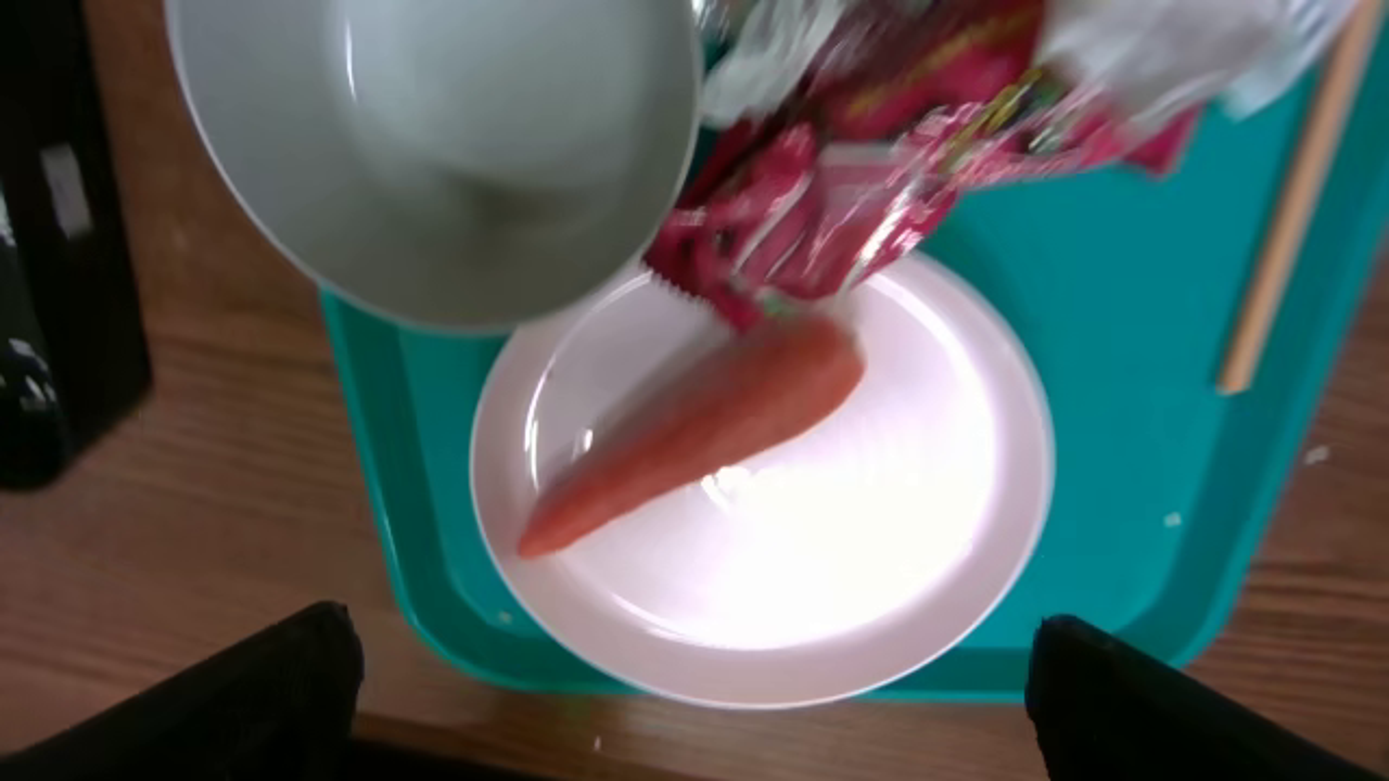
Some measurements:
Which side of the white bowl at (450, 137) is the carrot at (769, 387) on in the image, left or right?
right

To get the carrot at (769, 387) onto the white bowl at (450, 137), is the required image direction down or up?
up

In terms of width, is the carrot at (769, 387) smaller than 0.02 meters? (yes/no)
no

